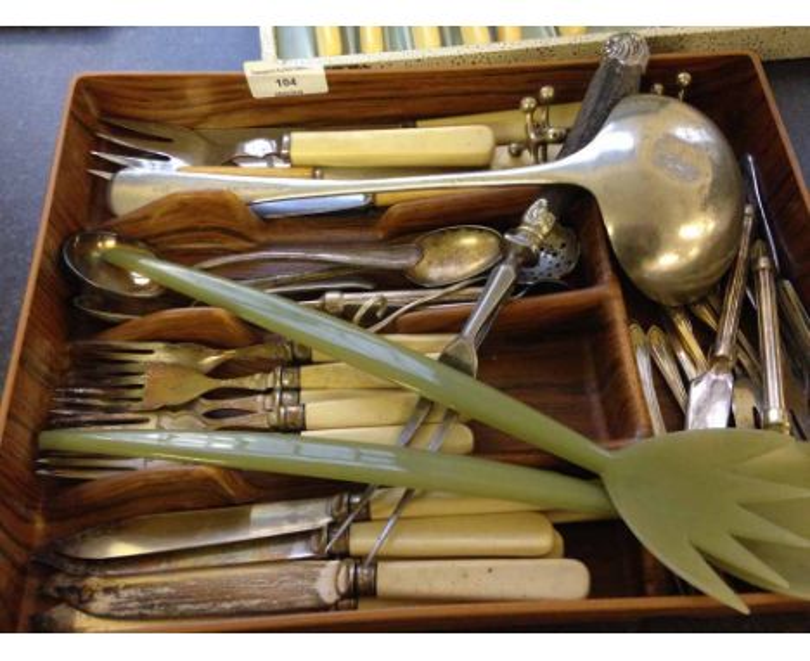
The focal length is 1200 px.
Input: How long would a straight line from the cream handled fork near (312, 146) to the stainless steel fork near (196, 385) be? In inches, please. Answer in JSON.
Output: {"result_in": 5.2}
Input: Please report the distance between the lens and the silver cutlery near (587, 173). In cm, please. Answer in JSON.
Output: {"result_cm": 52.8}
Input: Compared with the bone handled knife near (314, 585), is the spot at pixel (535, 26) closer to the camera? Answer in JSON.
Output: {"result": false}
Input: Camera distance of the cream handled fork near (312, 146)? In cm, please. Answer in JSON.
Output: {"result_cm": 56.2}
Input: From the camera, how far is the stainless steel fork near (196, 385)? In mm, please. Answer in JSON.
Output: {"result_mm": 507}
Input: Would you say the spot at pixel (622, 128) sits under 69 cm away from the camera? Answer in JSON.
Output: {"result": true}
